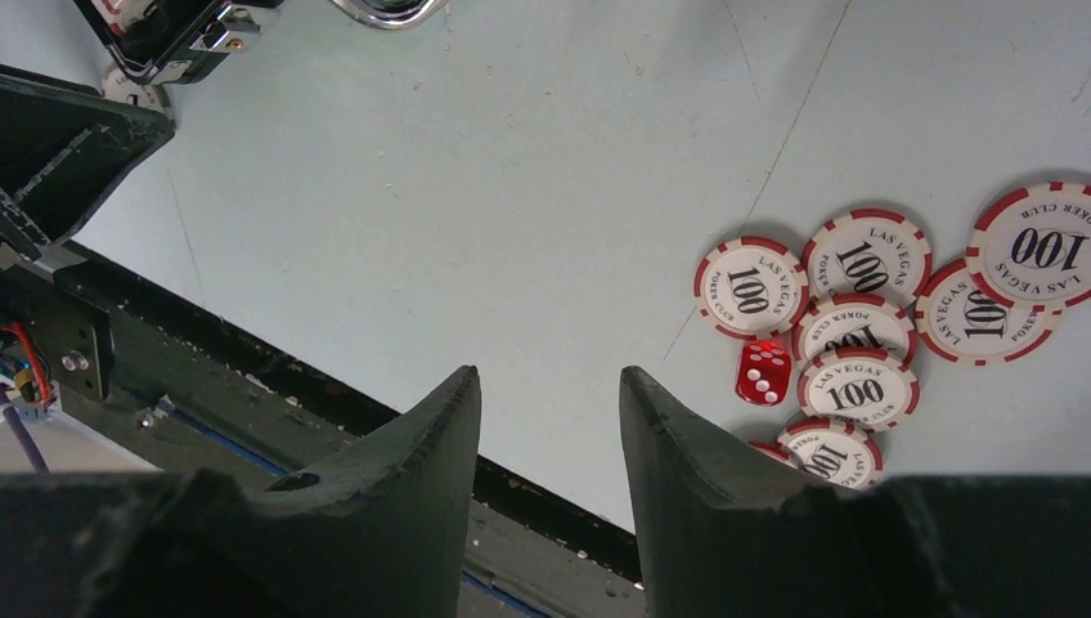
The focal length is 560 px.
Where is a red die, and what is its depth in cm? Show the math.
Position in the image: (763, 380)
Opposite edges: (759, 405), (769, 341)
Apparent span = √((769 - 759)² + (405 - 341)²) = 65 px
Real span ≈ 2.4 cm
Distance from the camera = focal length · real span / apparent span = 560 · 2.4 / 65 = 20.7 cm
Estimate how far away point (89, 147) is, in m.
0.22
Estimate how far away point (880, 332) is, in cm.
19.1
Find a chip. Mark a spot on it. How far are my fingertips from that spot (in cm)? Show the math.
Where the fingertips would meet: at (547, 376), depth ≈ 14.9 cm
Chip: at (1028, 251), depth ≈ 16.8 cm
Ahead = object depth - fingertip depth = 16.8 - 14.9 = 1.9 cm
Right of the fingertips ≈ 14.8 cm
Down from the fingertips ≈ -3.6 cm
Distance = √(ahead² + right² + down²) = √(1.9² + 14.8² + (-3.6)²) = 15.3 cm
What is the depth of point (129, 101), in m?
0.26
